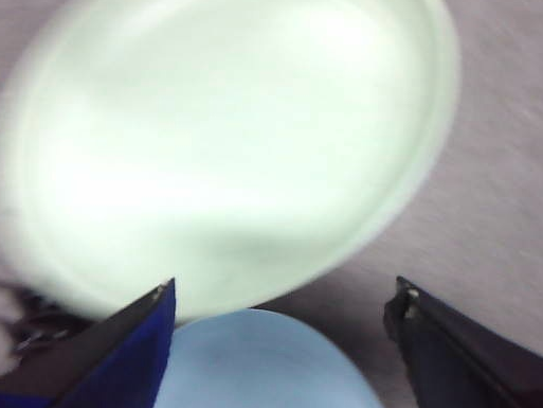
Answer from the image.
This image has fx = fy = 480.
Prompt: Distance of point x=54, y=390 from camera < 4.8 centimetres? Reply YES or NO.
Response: NO

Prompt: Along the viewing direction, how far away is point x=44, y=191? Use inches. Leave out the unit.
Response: 10.0

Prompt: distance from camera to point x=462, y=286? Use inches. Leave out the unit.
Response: 10.9

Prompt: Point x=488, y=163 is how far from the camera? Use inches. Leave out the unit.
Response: 11.5

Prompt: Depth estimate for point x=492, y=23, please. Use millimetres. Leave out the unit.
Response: 321

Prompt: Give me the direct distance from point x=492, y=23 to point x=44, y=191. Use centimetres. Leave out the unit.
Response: 29.9

